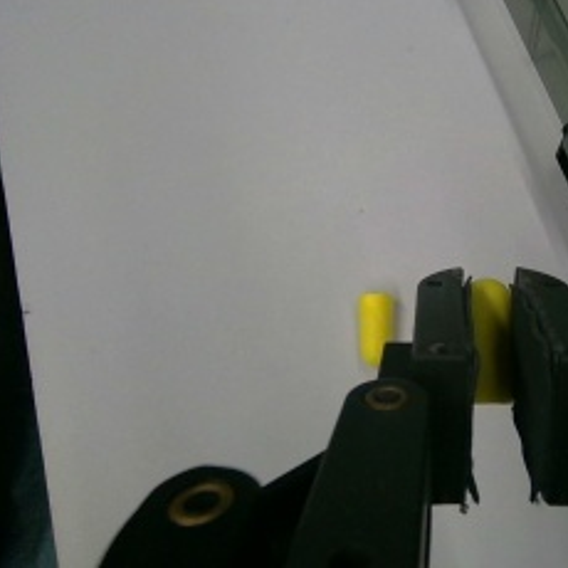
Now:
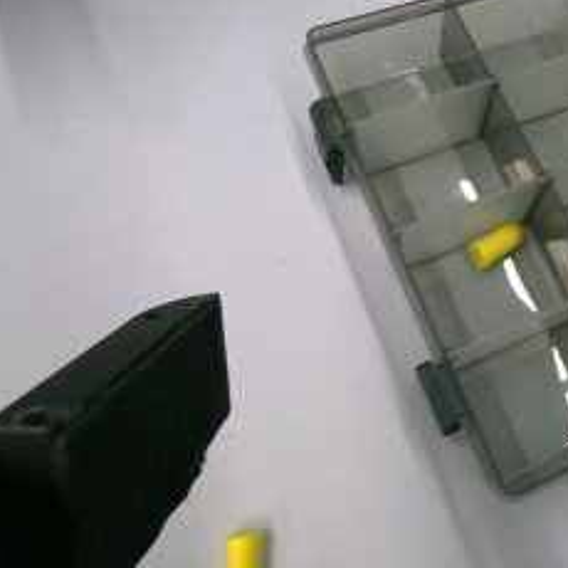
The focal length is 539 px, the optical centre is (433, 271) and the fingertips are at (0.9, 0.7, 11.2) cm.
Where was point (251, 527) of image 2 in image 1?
[381, 292]
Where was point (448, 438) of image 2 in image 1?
out of view
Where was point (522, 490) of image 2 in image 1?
out of view
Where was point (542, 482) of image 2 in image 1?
out of view
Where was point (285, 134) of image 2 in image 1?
out of view
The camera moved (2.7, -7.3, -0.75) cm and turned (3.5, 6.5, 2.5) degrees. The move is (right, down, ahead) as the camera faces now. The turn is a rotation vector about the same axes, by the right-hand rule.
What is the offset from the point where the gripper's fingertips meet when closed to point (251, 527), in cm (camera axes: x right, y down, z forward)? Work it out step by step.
Same point in image 1: (381, 292)
Lens distortion: small
Corrected for the turn = (381, 292) rotated by (-3.5, -6.5, -2.5) degrees = (320, 329)
Parallax in y = 329 - 527 = -198 px
Pixels from centre = 329 - 271 = 58 px
Depth = (focal length × move down - pixels from centre × move ahead) / parallax = (539 × (-7.3) - 58 × (-0.75)) / (-198) = (-3934.7 - (-43.5)) / (-198) = -3891.2 / (-198) = 19.7 cm
Right of the camera = (x - centre x) × depth / focal length = (251 - 433) × 19.7 / 539 = -6.7 cm
Down from the camera = (y - centre y) × depth / focal length = (527 - 271) × 19.7 / 539 = 9.4 cm
From the fingertips = (right, down, depth) - fingertips = (-6.7, 9.4, 19.7) - (0.9, 0.7, 11.2) = (-7.6, 8.7, 8.5) cm
Between the fingers? no
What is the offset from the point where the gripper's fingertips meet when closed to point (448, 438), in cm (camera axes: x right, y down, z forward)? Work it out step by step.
Same point in image 1: out of view, so can't triangulate
Depth ≈ 21.2 cm
Right of the camera = (x - centre x) × depth / focal length = (448 - 433) × 21.2 / 539 = 0.6 cm
Down from the camera = (y - centre y) × depth / focal length = (438 - 271) × 21.2 / 539 = 6.6 cm
From the fingertips = (right, down, depth) - fingertips = (0.6, 6.6, 21.2) - (0.9, 0.7, 11.2) = (-0.3, 5.9, 10.0) cm
Between the fingers? no
